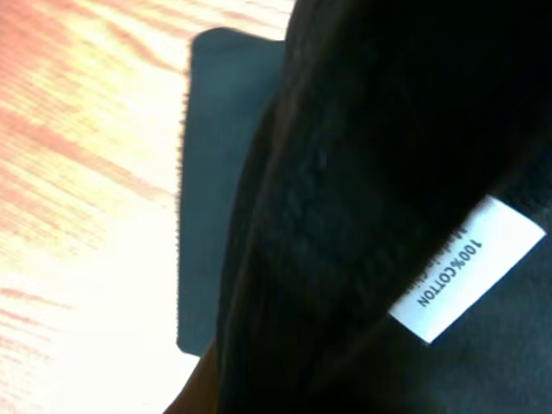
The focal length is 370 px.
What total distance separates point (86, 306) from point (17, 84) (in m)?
0.132

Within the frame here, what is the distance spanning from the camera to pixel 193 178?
0.193 meters

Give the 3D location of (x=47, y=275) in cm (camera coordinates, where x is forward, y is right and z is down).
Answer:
(21.5, -13.8, 4.1)

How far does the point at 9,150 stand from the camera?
0.659ft

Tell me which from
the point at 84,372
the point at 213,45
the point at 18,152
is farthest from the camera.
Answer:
the point at 84,372

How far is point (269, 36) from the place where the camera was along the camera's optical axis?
174 millimetres

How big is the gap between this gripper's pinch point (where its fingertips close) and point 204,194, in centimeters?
11.2

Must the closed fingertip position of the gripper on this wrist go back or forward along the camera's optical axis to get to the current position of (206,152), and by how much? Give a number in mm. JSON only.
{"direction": "forward", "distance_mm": 94}

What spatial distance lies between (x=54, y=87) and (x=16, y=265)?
110mm

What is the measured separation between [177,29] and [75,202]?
0.361 feet

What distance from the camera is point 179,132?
18.8 centimetres

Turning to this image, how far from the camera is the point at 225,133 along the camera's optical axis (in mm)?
186

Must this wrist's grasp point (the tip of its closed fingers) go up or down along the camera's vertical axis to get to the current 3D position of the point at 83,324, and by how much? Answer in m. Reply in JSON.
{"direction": "down", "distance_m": 0.038}

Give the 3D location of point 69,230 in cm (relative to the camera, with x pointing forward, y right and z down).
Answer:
(20.7, -11.9, 1.4)

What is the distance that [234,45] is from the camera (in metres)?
0.177

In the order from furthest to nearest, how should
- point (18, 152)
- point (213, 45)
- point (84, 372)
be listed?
point (84, 372) > point (18, 152) > point (213, 45)

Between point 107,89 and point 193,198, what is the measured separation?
2.85 inches

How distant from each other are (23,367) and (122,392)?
7.0 centimetres

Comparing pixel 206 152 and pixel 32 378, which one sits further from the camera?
pixel 32 378

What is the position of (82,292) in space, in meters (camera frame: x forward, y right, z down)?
(0.214, -0.116, 0.051)

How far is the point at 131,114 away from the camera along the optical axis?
0.620 ft

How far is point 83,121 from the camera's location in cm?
19.3

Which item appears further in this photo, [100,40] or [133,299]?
[133,299]

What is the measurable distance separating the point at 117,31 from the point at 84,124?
5.1cm

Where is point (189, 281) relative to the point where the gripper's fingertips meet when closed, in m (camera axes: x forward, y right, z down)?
(0.110, -0.041, 0.007)

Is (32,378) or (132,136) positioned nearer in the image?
(132,136)

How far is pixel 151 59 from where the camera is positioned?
0.182m
